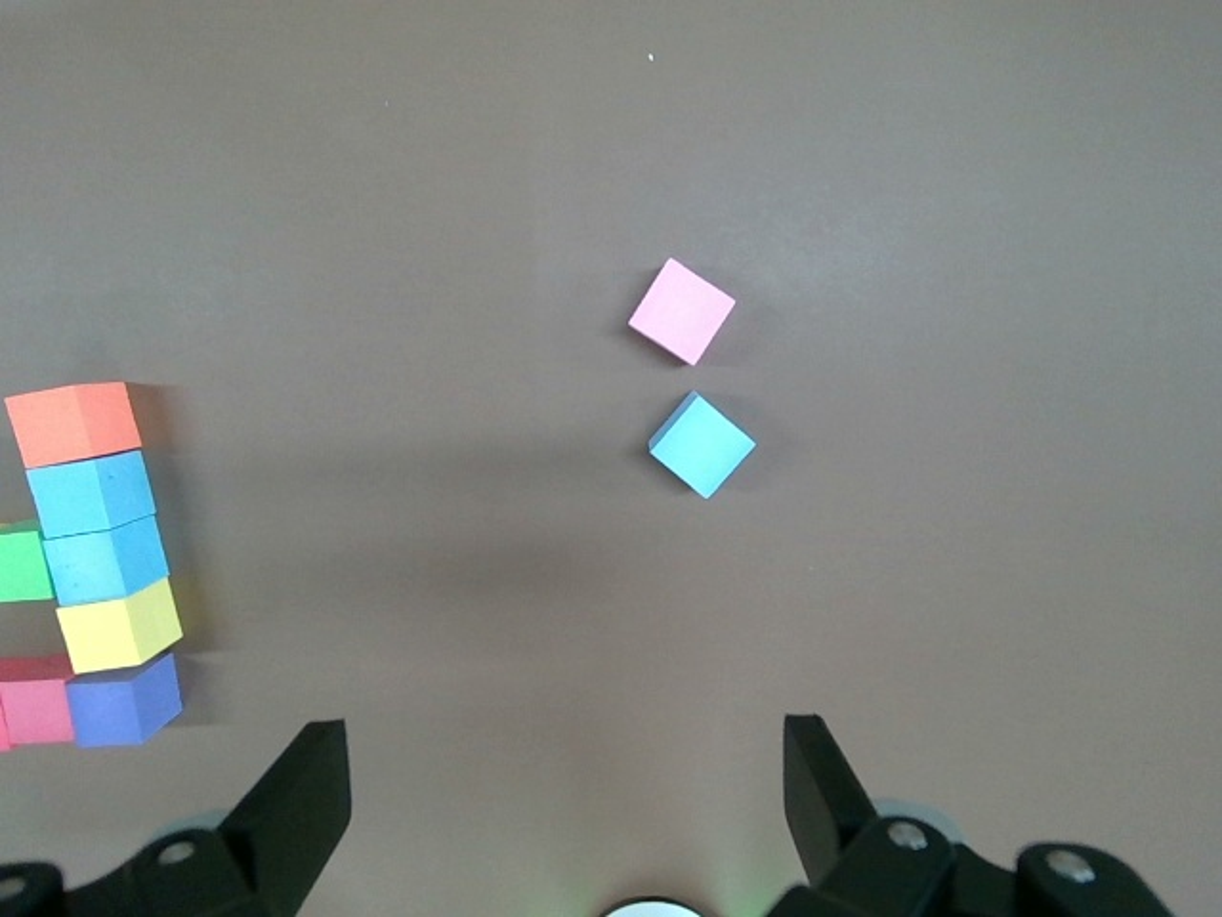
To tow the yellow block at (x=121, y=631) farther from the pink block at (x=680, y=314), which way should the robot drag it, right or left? Left.
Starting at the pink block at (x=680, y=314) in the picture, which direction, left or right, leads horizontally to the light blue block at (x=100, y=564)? Left.
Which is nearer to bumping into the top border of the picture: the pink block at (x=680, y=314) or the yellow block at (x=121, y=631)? The pink block.
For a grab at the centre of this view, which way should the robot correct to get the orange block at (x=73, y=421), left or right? Left.
